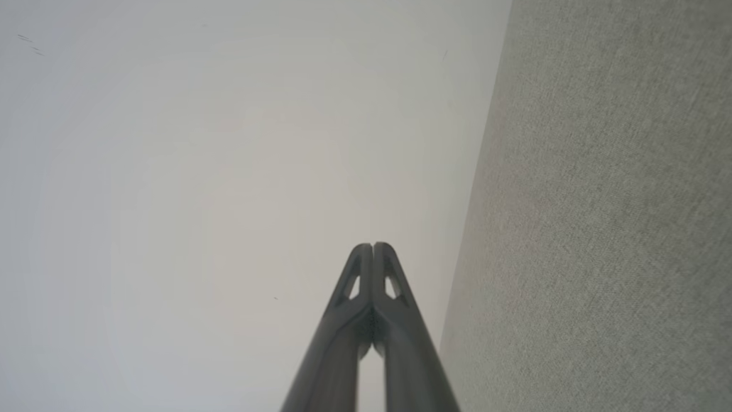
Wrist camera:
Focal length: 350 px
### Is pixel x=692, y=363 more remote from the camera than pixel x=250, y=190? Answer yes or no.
No

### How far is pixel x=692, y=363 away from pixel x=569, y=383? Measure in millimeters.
Looks like 88 mm.

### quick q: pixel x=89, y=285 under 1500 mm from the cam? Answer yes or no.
Yes

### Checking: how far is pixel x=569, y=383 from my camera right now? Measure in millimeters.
Estimated at 207 mm.

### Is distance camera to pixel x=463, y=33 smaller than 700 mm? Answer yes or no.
Yes

